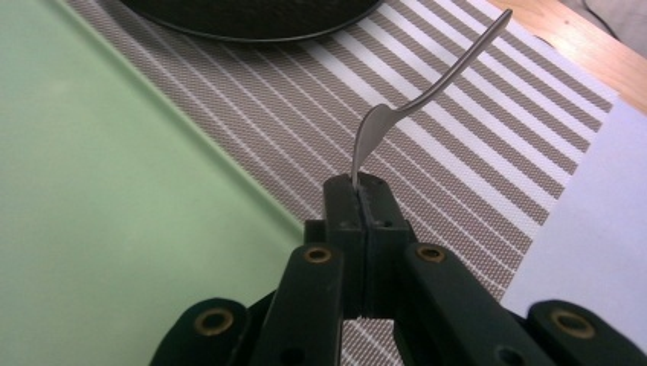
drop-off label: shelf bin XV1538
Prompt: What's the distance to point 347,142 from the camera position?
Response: Around 19.1 cm.

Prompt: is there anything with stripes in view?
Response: yes, there's a striped mat under the gripper.

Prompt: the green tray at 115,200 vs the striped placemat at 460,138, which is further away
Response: The striped placemat lies farther out.

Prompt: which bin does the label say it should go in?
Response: it should go in shelf bin XV1538.

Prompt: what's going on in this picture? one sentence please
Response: a black gripper is holding a metal utensil upright over a striped placemat, with a green surface on the left and part of a dark round object at the top.

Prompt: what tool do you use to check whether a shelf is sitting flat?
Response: a spirit level

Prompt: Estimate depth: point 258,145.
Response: The depth is 18.2 cm.

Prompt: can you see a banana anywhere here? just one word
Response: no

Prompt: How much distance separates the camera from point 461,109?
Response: Point 461,109 sits about 21.2 cm away.

